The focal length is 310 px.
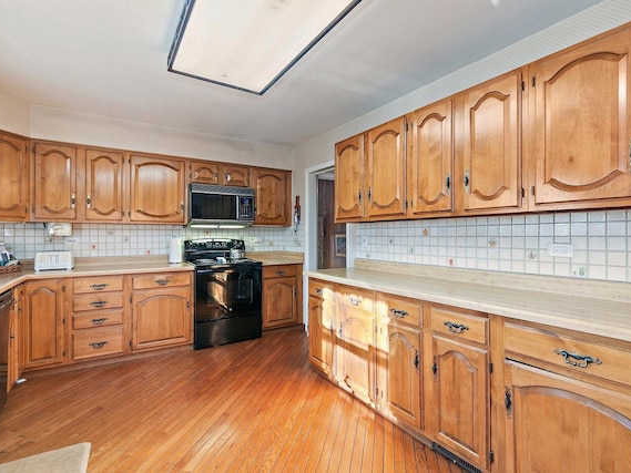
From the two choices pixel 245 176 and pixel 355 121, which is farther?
pixel 245 176

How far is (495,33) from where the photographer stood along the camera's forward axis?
1.90 m

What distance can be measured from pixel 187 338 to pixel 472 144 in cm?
317

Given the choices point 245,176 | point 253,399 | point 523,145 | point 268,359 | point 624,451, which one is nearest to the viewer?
point 624,451

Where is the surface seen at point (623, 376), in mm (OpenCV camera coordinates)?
(1076, 488, 1122)

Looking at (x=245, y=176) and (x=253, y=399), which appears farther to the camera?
(x=245, y=176)

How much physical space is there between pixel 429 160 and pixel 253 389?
2.17 m

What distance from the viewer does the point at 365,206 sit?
99.9 inches

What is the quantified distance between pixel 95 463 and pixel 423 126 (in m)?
2.75

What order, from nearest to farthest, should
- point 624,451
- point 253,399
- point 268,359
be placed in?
1. point 624,451
2. point 253,399
3. point 268,359

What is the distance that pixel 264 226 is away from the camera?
4.37 meters

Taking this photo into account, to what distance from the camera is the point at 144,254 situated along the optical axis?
3630 millimetres

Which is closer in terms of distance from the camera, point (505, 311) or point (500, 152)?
point (505, 311)

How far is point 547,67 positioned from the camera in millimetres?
1542

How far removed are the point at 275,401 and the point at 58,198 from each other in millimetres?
2787

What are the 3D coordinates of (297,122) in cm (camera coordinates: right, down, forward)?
(-19, -123, 338)

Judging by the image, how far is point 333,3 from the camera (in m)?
1.42

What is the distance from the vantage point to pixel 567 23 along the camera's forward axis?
5.82 feet

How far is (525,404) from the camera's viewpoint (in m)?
1.38

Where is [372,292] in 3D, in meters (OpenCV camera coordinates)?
(0.38, 0.39, 2.16)

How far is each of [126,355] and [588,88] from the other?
12.9 feet

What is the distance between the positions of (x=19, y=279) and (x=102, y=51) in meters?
1.83

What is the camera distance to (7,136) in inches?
105
